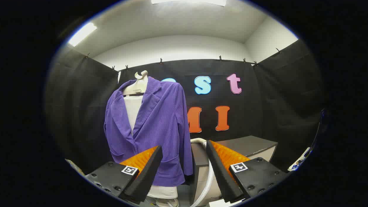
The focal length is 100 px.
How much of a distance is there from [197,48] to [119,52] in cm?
163.3

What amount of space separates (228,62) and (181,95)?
1.15 meters

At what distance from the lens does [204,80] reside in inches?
44.07

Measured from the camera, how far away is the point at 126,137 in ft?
1.12

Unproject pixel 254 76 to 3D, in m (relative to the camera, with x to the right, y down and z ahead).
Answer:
(1.010, -0.460, 1.072)

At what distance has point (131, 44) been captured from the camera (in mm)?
1477

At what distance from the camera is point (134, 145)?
0.34m

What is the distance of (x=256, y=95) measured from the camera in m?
1.02

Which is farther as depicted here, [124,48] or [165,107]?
[124,48]

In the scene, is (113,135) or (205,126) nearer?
(113,135)

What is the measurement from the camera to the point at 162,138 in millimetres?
361

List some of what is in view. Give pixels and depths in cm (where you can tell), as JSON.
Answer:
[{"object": "purple ribbed jacket", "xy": [153, 126], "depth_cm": 37.8}, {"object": "pale hose", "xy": [209, 180]}, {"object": "pale hanger", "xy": [137, 85]}]

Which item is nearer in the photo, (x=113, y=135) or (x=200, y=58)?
(x=113, y=135)

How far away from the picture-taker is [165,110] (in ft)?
1.30

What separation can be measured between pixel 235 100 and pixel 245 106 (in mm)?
161

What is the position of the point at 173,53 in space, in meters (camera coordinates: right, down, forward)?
(-0.170, -0.943, 1.382)

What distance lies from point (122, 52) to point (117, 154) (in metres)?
2.09

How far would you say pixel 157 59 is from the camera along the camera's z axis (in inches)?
53.48
